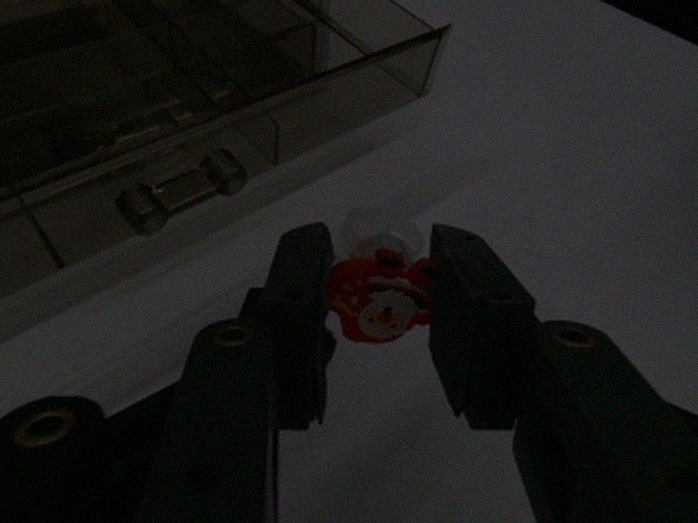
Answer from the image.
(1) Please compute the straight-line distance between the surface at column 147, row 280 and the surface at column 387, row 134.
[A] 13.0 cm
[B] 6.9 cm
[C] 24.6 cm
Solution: [A] 13.0 cm
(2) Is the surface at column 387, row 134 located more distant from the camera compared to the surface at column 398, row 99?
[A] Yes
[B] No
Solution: [A] Yes
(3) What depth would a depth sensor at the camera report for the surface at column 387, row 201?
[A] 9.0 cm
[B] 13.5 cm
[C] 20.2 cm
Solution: [C] 20.2 cm
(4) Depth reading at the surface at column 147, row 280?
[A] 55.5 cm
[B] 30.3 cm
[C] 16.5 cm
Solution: [C] 16.5 cm
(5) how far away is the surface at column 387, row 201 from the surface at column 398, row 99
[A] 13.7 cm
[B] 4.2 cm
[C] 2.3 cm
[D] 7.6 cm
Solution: [B] 4.2 cm
